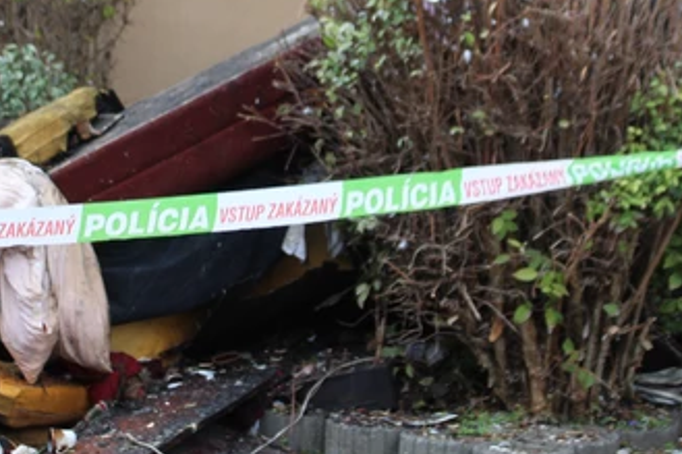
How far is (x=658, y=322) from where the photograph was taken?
22.6 feet

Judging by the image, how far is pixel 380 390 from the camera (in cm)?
676

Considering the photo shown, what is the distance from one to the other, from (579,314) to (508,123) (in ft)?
2.58

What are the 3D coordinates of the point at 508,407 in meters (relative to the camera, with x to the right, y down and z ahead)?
(0.64, 0.68, 6.63)

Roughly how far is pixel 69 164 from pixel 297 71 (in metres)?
1.05

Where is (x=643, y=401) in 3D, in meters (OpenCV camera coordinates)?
(1.19, 0.68, 6.87)

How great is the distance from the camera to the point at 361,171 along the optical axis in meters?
6.60

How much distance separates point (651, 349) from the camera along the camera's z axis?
718cm

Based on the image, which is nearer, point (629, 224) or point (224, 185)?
point (629, 224)

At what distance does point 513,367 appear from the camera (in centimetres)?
663

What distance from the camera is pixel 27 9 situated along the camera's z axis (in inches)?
459

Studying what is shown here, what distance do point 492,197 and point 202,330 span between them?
1.74 m

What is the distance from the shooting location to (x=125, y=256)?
7045 mm

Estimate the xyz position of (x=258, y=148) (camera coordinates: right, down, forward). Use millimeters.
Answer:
(-353, -335, 7295)

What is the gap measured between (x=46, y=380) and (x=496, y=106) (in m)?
2.04

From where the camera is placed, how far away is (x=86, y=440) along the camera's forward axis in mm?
6396

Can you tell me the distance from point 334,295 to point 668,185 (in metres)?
1.71

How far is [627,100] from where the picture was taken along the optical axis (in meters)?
6.22

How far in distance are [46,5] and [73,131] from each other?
12.6 ft
